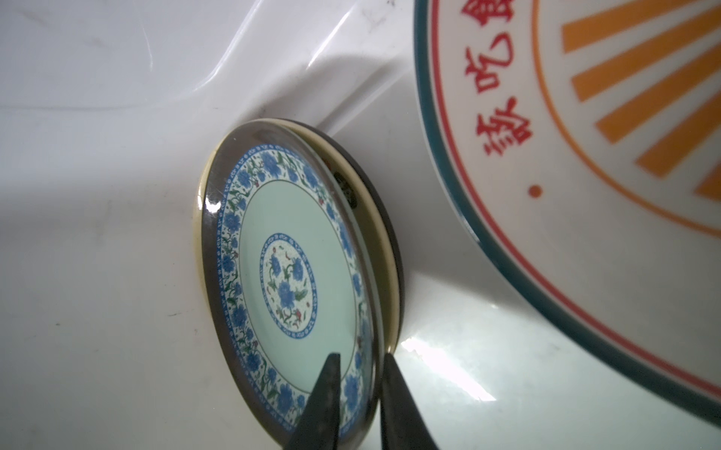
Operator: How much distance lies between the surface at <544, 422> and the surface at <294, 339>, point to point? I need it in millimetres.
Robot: 125 millimetres
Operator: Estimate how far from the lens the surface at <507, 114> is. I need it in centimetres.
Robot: 7.0 centimetres
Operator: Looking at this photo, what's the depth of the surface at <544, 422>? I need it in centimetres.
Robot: 10.1 centimetres
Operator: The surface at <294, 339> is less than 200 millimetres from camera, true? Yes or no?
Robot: Yes
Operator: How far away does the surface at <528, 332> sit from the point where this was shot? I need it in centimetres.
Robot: 9.9 centimetres
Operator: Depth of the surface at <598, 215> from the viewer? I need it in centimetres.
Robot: 6.5 centimetres
